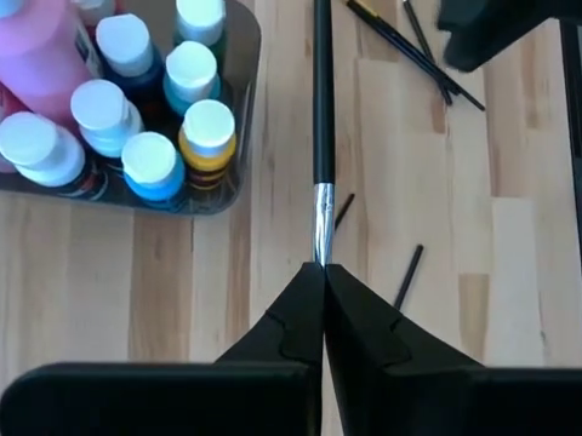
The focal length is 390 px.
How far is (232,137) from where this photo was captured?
0.22 metres

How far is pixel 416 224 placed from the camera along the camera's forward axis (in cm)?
34.0

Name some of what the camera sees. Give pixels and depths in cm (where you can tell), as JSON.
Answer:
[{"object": "brush", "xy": [321, 121]}, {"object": "bottles", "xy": [126, 49], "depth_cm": 20.5}]

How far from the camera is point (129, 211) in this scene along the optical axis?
0.29 m

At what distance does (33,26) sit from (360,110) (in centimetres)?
24.8

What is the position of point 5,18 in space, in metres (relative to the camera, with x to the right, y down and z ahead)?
(-0.114, -0.079, 0.154)

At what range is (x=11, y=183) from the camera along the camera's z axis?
0.785 ft

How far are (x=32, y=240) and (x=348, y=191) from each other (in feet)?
0.79

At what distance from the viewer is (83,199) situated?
0.26 meters

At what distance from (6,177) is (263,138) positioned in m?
0.18

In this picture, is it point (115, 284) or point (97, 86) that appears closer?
point (97, 86)

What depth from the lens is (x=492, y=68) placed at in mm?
379

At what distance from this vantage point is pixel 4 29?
0.509 feet

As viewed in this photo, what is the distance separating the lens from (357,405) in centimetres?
7.1

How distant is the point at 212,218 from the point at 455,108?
0.796 feet

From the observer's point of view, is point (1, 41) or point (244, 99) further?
point (244, 99)

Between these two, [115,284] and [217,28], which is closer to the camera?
[217,28]

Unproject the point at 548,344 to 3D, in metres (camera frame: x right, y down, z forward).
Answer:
(0.232, 0.114, 0.352)
